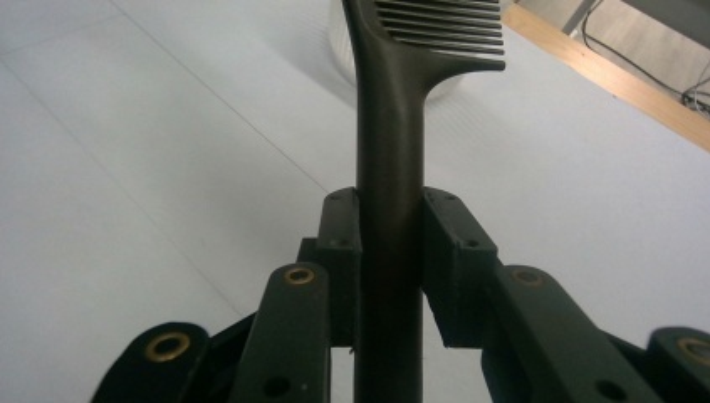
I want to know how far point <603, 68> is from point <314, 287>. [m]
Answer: 0.492 metres
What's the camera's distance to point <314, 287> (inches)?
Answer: 2.6 inches
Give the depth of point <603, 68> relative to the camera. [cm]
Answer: 42.0 centimetres
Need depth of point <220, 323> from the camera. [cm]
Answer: 19.4 centimetres
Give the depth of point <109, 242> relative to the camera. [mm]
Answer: 205 millimetres
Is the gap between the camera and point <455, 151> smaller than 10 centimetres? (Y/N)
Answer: N
